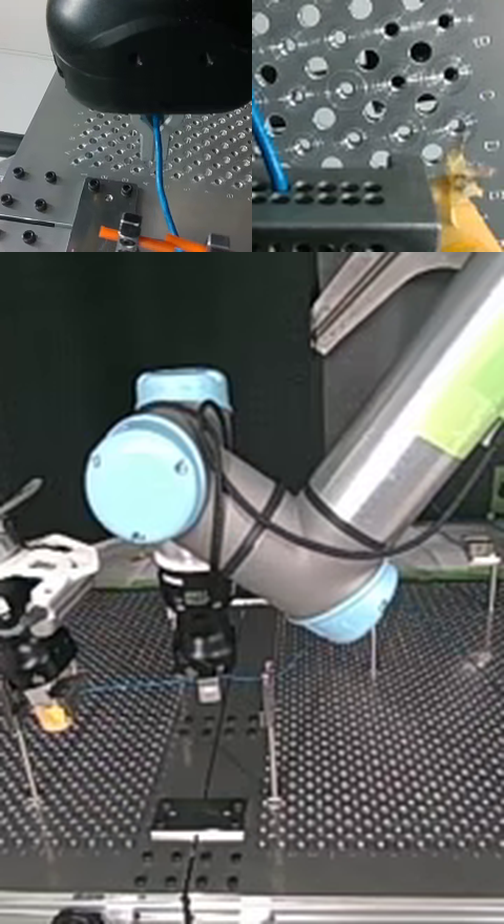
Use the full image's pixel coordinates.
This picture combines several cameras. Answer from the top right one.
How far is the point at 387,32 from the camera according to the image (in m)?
0.280

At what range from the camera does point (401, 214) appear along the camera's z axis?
113 millimetres

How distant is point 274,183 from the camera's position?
11.8cm

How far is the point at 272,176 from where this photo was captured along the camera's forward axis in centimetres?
11.9

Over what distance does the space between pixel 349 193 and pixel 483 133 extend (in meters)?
0.174

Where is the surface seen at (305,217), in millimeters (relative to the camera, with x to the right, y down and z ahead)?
(-11, 14, 110)

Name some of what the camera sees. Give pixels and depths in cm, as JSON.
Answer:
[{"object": "connector", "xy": [296, 219], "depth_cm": 11.0}]

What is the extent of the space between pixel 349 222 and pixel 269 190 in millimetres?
15

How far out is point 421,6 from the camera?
27.6cm

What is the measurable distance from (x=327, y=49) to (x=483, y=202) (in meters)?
0.087

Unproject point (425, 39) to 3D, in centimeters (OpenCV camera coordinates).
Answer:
(1.8, -3.3, 27.9)

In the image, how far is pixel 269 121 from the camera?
0.286 meters

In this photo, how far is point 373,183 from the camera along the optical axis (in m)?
0.120

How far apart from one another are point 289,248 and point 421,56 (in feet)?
0.586

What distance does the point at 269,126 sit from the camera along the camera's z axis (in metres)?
0.285
